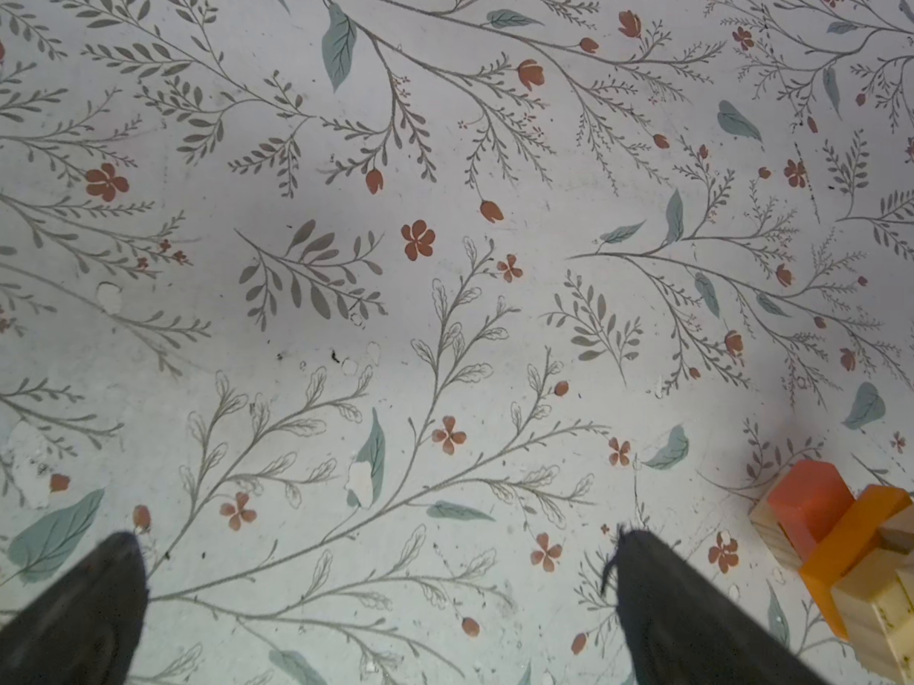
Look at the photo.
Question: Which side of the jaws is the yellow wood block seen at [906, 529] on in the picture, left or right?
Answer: Right.

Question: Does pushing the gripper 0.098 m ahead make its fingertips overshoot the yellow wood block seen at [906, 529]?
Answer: Yes.

